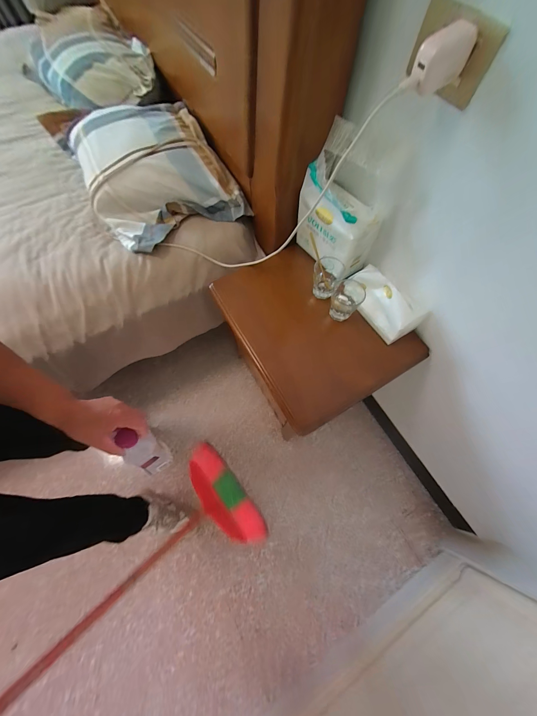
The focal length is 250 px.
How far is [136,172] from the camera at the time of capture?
640 mm

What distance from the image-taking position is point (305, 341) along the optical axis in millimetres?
665

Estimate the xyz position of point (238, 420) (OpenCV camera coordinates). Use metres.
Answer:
(-0.118, 0.248, 0.990)

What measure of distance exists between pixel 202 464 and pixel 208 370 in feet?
1.32

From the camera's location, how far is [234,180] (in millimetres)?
708

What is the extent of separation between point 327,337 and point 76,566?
42.94 inches

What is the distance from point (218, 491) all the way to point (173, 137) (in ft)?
3.27

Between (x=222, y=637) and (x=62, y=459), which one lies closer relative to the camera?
(x=222, y=637)

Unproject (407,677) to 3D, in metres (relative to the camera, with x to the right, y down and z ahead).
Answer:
(0.328, 0.753, 0.584)

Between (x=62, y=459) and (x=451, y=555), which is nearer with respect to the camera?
(x=451, y=555)

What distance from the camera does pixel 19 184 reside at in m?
0.81

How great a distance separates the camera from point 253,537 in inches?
27.24

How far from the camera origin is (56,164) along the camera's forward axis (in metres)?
0.81

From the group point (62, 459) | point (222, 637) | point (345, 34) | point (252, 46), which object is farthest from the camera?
point (62, 459)

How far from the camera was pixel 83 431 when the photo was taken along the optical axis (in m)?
0.37

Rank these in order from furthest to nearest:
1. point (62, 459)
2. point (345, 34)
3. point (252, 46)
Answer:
point (62, 459), point (252, 46), point (345, 34)

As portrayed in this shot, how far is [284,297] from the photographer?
667 mm

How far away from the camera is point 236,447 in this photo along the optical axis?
944mm

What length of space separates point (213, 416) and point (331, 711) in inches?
33.03

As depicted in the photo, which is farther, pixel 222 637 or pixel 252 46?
pixel 222 637

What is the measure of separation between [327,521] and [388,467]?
29.6cm

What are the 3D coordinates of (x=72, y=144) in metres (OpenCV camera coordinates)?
(-0.635, -0.692, 0.802)

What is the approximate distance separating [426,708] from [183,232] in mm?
1251
